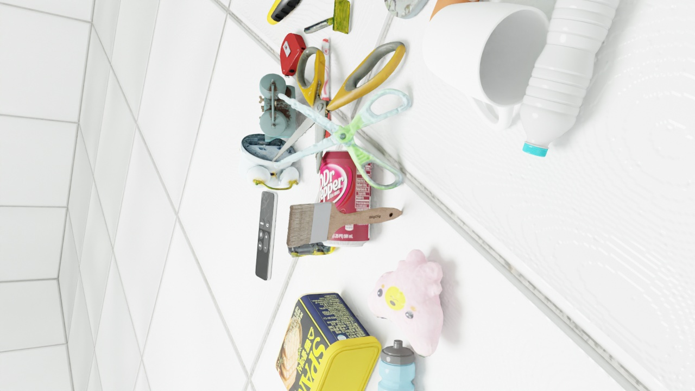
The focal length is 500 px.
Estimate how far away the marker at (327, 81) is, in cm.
69.5
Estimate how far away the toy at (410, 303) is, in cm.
51.9
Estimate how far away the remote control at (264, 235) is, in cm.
82.9
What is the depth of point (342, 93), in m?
0.619
